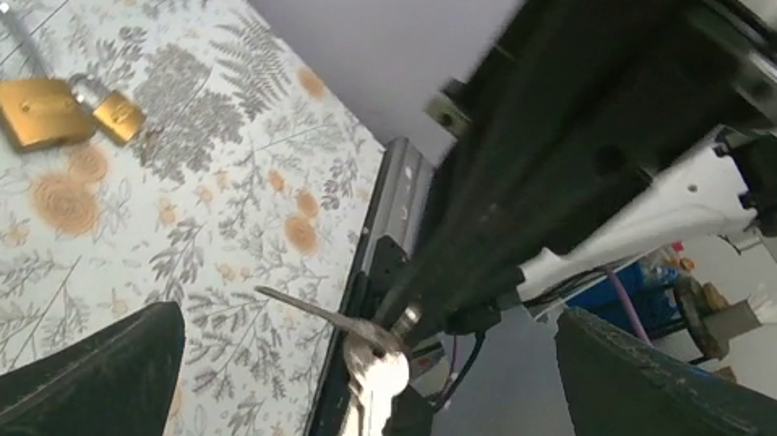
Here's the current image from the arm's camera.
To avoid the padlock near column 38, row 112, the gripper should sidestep right.
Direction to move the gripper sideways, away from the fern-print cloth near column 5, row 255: right.
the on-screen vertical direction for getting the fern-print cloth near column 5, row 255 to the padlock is up
